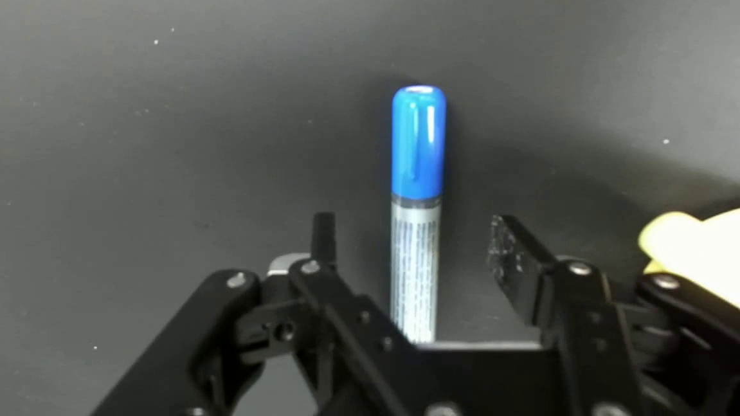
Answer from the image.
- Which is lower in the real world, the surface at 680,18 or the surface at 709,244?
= surface at 680,18
